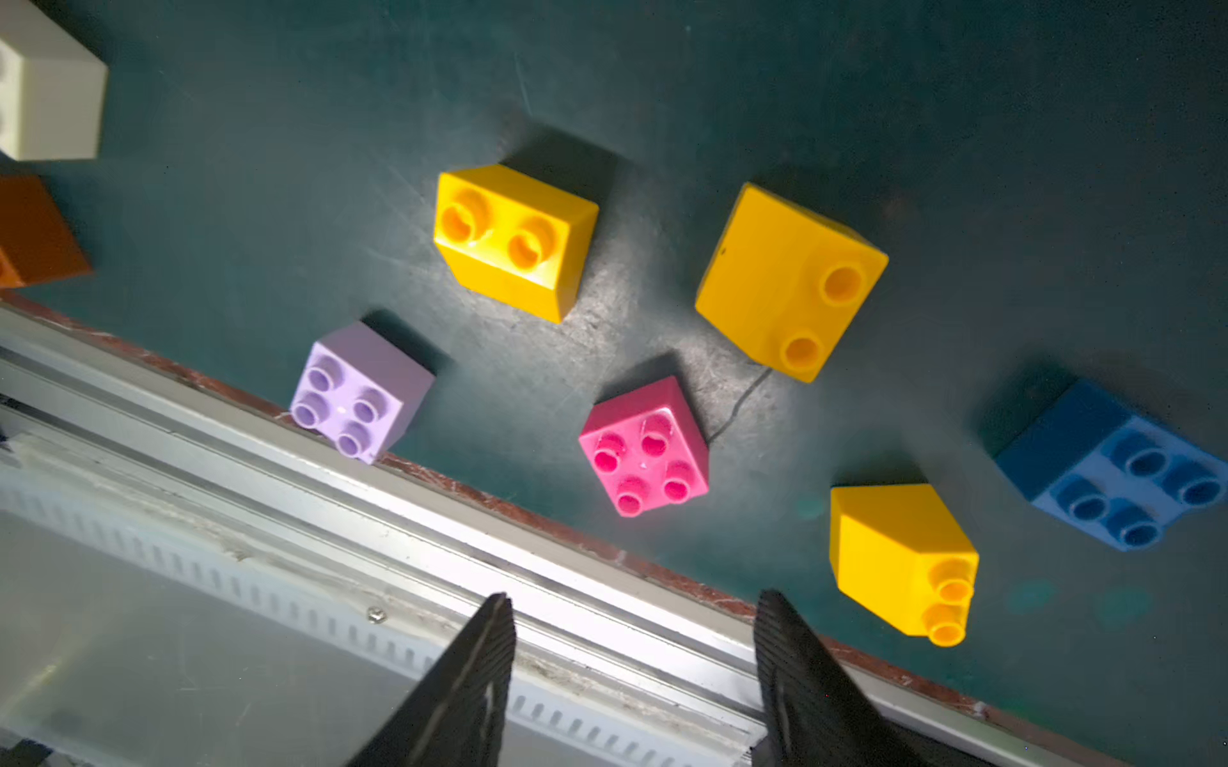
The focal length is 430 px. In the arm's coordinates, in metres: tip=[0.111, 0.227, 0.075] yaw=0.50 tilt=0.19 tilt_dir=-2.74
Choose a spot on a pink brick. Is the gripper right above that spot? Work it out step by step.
Pink brick: at (641, 440)
Going straight down, the gripper lands at: (653, 478)
Gap right in the image ≈ -0.004 m
Gap up in the image ≈ 0.014 m
Image right, in the arm's axes = (cos(yaw), sin(yaw)) = (cos(0.50), sin(0.50)) = (0.878, 0.479)
Image up, in the arm's axes = (-sin(yaw), cos(yaw)) = (-0.479, 0.878)
Move = gap right * image right + gap up * image up = -0.004 * (0.878, 0.479) + 0.014 * (-0.479, 0.878) = (-0.010, 0.010) m
Goal = tip + move = (0.111, 0.227) + (-0.010, 0.010) = (0.101, 0.237) m
Distance to move = sqrt((-0.010)^2 + 0.010^2) = 0.014 m
Lined up (within 0.02 m)? 0.014 < 0.02, so yes
